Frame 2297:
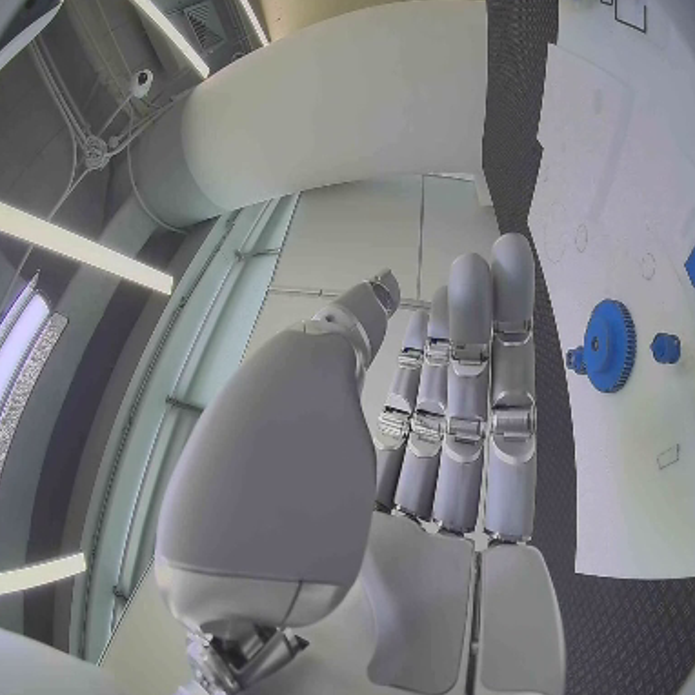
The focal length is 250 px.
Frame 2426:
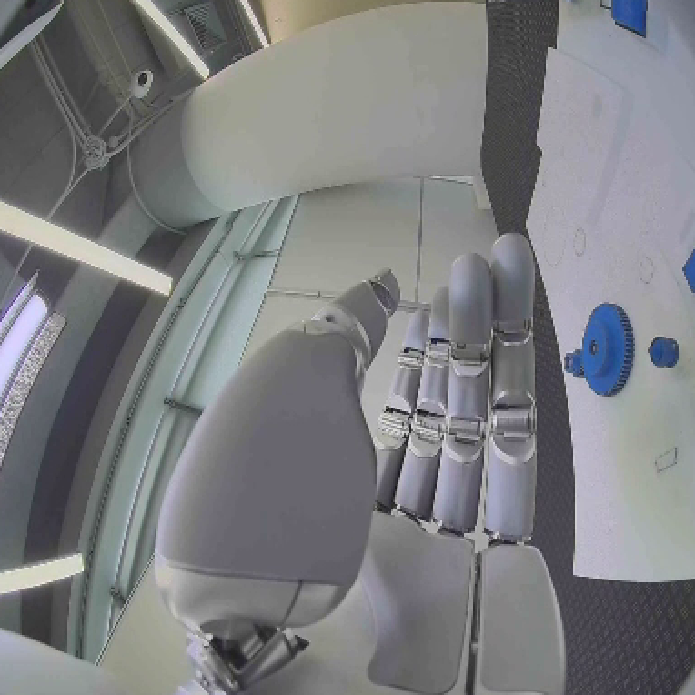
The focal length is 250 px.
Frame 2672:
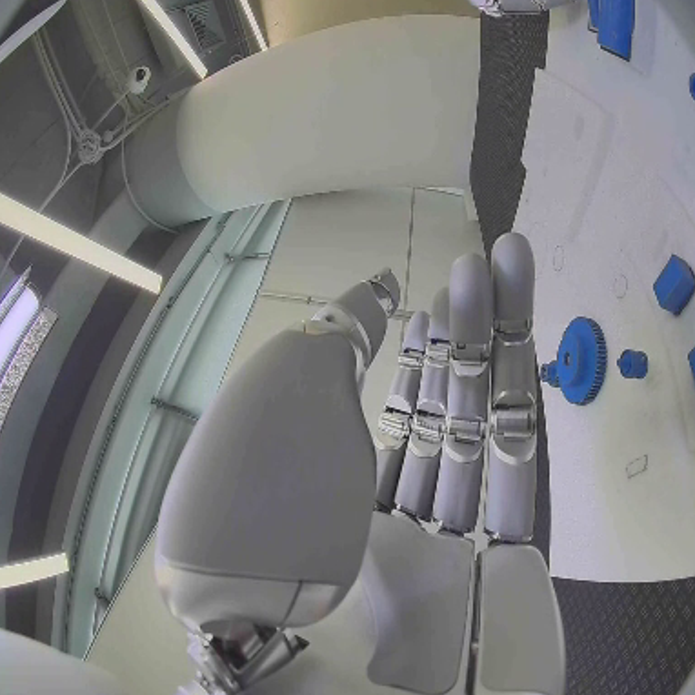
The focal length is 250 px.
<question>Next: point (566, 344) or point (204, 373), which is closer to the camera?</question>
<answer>point (566, 344)</answer>
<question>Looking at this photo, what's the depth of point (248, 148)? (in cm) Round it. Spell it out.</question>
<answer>one hundred thirteen centimetres</answer>
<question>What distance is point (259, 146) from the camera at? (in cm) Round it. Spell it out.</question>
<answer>one hundred twelve centimetres</answer>
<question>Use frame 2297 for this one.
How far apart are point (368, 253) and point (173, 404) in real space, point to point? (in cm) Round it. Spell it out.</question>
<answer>one hundred fifty-three centimetres</answer>
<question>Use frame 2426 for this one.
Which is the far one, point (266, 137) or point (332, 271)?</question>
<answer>point (332, 271)</answer>
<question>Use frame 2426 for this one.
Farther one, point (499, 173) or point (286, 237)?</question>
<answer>point (286, 237)</answer>
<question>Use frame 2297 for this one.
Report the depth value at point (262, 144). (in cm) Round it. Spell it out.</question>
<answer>one hundred twelve centimetres</answer>
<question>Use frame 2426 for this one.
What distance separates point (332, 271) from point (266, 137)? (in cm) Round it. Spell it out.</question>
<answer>seventy-three centimetres</answer>
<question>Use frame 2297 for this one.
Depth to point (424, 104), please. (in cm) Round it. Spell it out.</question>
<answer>eighty-four centimetres</answer>
